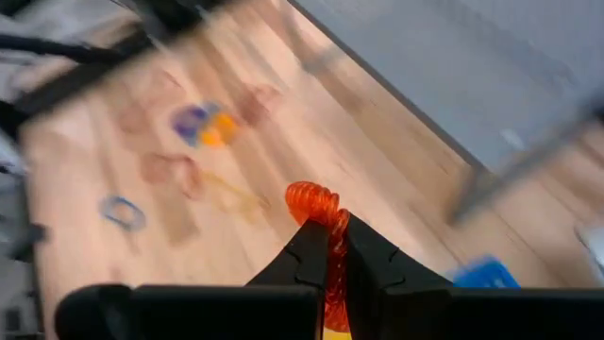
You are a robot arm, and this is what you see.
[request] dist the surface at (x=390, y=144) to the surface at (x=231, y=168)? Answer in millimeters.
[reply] 223 mm
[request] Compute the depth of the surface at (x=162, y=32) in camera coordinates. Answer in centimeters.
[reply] 59 cm
